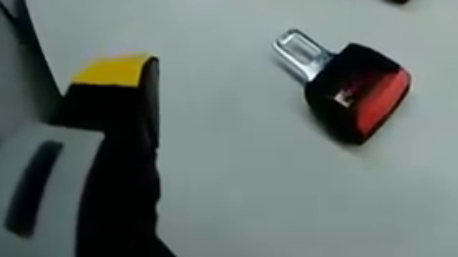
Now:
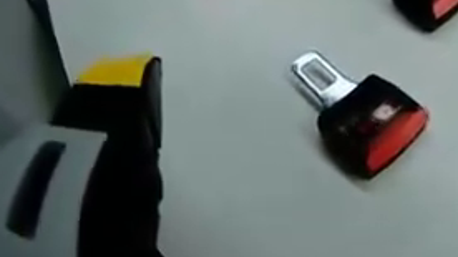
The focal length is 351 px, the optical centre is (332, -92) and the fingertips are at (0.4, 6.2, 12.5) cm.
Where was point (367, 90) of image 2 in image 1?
[349, 58]
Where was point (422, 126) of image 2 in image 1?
[406, 88]
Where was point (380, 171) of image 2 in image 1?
[371, 134]
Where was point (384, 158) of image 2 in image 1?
[373, 121]
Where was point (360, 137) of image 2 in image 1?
[347, 103]
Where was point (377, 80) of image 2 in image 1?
[357, 48]
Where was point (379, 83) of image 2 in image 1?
[359, 51]
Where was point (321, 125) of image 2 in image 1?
[307, 96]
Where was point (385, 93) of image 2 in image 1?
[367, 59]
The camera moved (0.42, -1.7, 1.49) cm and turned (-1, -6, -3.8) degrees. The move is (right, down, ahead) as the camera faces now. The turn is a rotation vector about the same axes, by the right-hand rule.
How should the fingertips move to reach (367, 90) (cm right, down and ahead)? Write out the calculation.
Same point in image 1: (349, 58)
Lens distortion: too large to triangulate
Depth ~ 17.5 cm
Right of the camera ~ 1.9 cm
Down from the camera ~ 10.1 cm
From the fingertips = (right, down, depth) - fingertips = (1.9, 10.1, 17.5) - (0.4, 6.2, 12.5) = (1.5, 3.9, 5.0) cm
Would closing now pinch that exact spot? no
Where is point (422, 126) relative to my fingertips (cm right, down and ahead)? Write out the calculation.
Same point in image 1: (406, 88)
Lens distortion: too large to triangulate
Depth ~ 16.2 cm
Right of the camera ~ 5.0 cm
Down from the camera ~ 12.1 cm
From the fingertips = (right, down, depth) - fingertips = (5.0, 12.1, 16.2) - (0.4, 6.2, 12.5) = (4.6, 5.9, 3.7) cm
Would closing now pinch that exact spot? no
